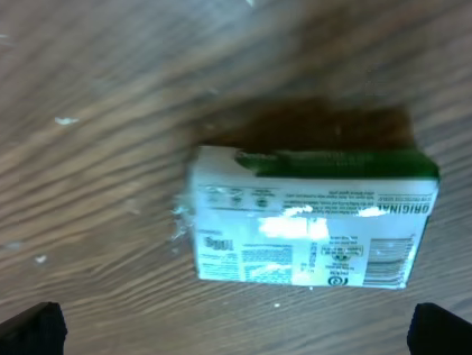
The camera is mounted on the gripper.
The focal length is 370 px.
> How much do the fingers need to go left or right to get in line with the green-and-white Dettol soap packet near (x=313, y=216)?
The TCP must translate sideways to align with the green-and-white Dettol soap packet near (x=313, y=216), by 2.9 cm to the right.
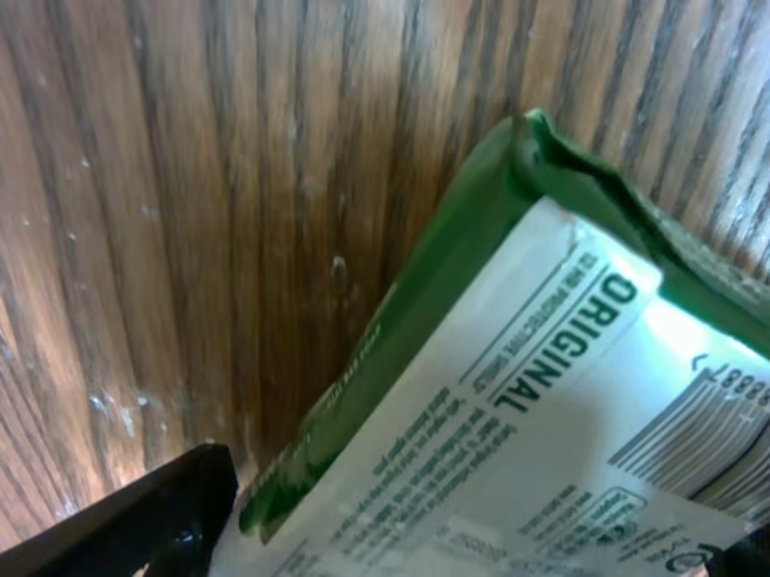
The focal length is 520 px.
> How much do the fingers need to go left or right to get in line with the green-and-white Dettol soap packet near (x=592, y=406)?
The TCP must translate sideways to align with the green-and-white Dettol soap packet near (x=592, y=406), by 1.4 cm to the right.
